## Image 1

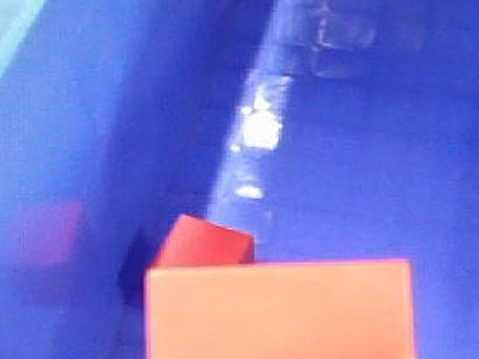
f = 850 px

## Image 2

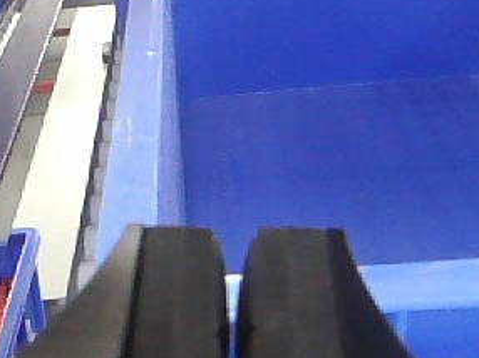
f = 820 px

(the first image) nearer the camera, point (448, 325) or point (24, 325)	point (24, 325)
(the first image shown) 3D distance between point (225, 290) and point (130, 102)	0.267 metres
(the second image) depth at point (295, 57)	0.610 metres
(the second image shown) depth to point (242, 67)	0.611 metres
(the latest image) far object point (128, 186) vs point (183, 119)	point (183, 119)
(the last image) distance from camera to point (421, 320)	0.188 metres
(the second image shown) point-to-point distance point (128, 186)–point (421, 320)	0.085 metres
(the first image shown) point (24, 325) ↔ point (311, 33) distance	0.287 metres
